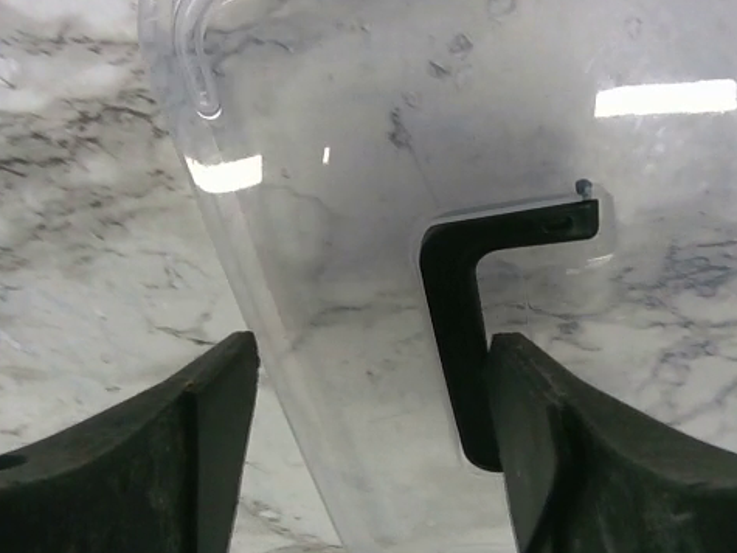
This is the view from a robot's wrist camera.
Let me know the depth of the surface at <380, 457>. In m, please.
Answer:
0.203m.
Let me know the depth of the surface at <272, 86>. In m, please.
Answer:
0.143m.
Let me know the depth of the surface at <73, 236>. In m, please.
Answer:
0.173m.
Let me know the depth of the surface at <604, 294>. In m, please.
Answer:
0.160m.
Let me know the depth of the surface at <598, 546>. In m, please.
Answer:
0.076m.
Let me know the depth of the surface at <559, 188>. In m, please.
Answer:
0.146m.
